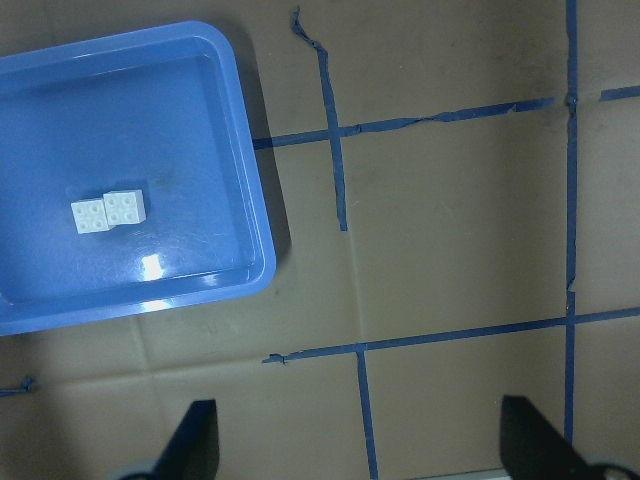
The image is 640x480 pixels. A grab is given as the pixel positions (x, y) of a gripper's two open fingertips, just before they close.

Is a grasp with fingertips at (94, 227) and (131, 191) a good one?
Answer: No

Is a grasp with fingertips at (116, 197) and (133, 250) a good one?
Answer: No

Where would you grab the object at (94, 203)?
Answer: [[105, 182], [119, 236]]

